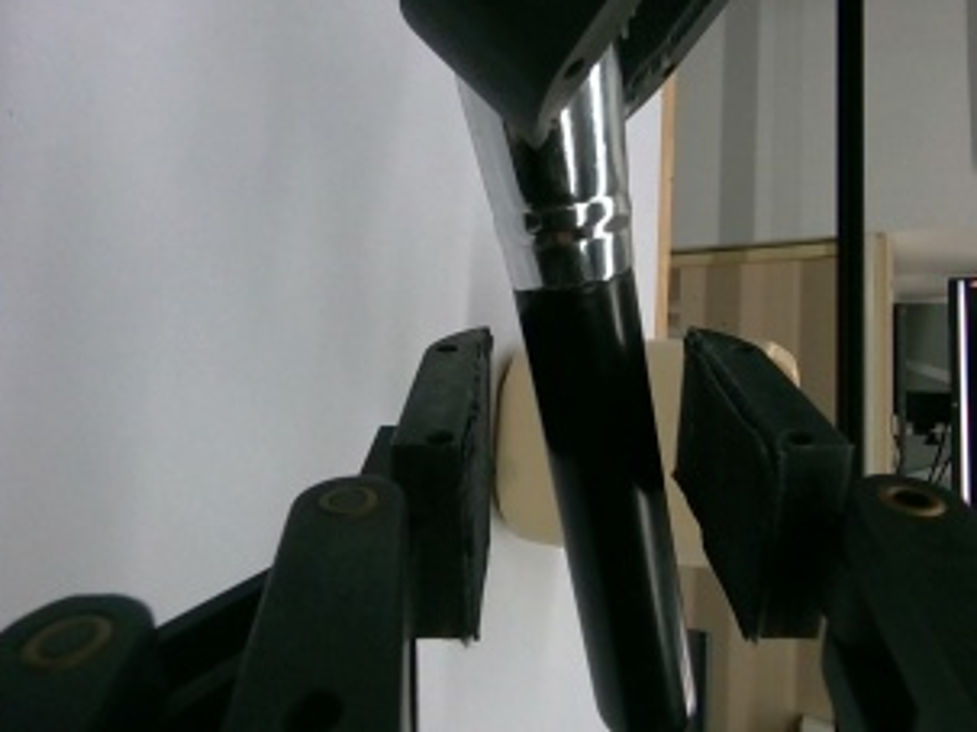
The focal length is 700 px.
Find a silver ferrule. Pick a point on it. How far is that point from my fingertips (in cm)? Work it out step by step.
Where the fingertips would meet: pixel (586, 385), depth ≈ 11.2 cm
Silver ferrule: pixel (552, 182), depth ≈ 7.3 cm
Forward = object depth - fingertip depth = 7.3 - 11.2 = -3.9 cm
Right of the fingertips ≈ -0.7 cm
Down from the fingertips ≈ -2.4 cm
Straight-line distance = √(forward² + right² + down²) = √((-3.9)² + (-0.7)² + (-2.4)²) = 4.6 cm
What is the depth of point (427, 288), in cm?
25.3
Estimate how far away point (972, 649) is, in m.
0.050
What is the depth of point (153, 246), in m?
0.161
